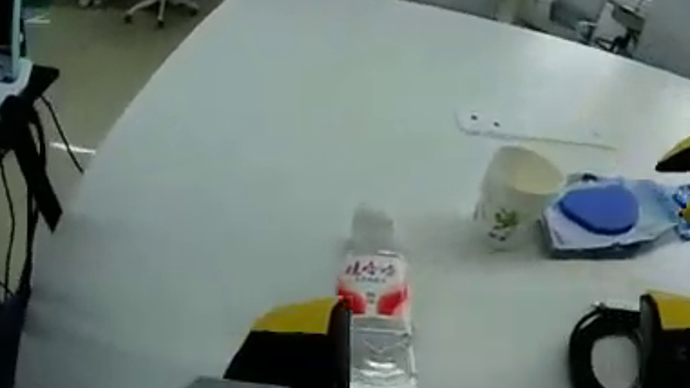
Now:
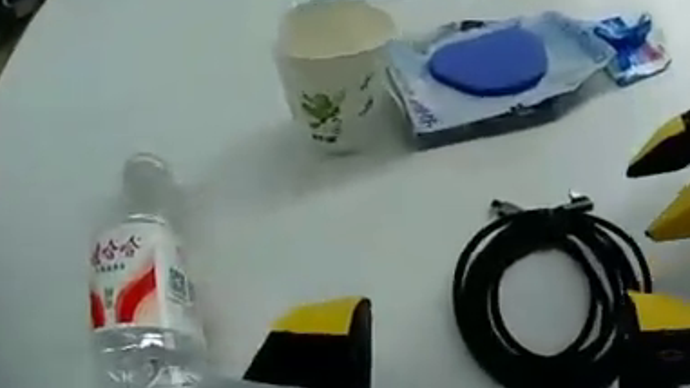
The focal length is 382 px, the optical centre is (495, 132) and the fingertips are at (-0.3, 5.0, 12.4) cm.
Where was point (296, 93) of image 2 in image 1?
[494, 205]
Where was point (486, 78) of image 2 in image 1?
[598, 220]
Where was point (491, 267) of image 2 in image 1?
[589, 337]
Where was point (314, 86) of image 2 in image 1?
[512, 206]
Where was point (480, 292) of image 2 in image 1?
[583, 351]
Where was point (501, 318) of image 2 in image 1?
[592, 368]
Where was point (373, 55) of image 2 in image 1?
[549, 196]
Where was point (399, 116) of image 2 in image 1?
[541, 233]
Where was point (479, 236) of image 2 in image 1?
[585, 318]
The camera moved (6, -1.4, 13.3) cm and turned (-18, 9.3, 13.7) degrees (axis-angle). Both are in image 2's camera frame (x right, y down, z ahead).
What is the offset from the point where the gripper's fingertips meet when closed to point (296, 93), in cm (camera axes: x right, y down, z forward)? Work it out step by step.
In image 1: (494, 205)
Lens distortion: too large to triangulate
Depth ≈ 18.9 cm
Right of the camera ≈ -10.9 cm
Down from the camera ≈ -2.1 cm
From the fingertips = (right, down, depth) − fingertips = (-10.9, -2.1, 18.9) − (-0.3, 5.0, 12.4) = (-10.6, -7.1, 6.5) cm
Would the fingertips close on that exact spot? no
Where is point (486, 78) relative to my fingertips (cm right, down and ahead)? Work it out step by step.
In image 1: (598, 220)
Lens distortion: too large to triangulate
Depth ≈ 30.2 cm
Right of the camera = (x − centre x) × depth / focal length = (486 − 495) × 30.2 / 382 = -0.7 cm
Down from the camera = (y − centre y) × depth / focal length = (78 − 132) × 30.2 / 382 = -4.3 cm
From the fingertips = (right, down, depth) − fingertips = (-0.7, -4.3, 30.2) − (-0.3, 5.0, 12.4) = (-0.4, -9.3, 17.8) cm
Would the fingertips close on that exact spot? no
